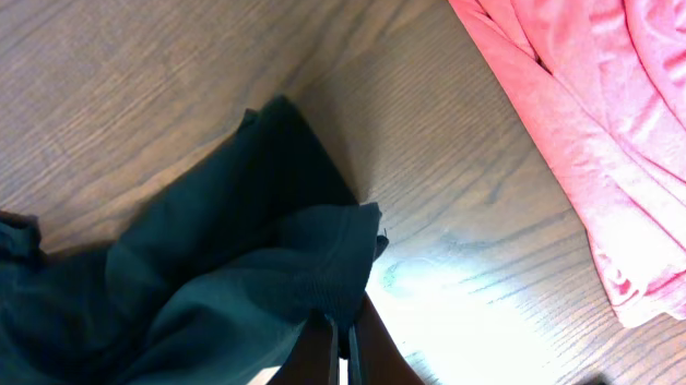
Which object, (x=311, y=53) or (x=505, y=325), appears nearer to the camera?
(x=311, y=53)

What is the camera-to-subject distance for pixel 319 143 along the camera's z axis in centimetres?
32.8

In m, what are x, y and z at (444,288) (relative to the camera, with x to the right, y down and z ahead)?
(0.097, 0.092, 0.341)

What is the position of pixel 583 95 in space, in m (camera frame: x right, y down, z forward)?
(0.201, -0.081, 0.294)

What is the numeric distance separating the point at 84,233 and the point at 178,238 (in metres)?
0.106

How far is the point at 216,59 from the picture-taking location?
1.063 feet

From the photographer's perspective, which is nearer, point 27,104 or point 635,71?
point 635,71

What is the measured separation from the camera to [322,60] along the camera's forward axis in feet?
1.039

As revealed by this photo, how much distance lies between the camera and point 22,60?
337 mm

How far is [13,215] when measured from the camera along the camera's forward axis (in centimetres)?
36.4

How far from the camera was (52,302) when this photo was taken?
14.48 inches

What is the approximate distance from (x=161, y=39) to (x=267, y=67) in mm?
104

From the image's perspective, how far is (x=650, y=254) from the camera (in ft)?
1.007

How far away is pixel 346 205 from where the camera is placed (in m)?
0.334

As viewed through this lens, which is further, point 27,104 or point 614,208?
point 27,104

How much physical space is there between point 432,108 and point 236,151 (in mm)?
184

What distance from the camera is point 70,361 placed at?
372mm

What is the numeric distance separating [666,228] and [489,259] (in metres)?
0.149

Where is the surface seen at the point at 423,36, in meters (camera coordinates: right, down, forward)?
(0.070, -0.136, 0.307)

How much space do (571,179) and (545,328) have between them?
0.147m

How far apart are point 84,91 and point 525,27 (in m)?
0.406
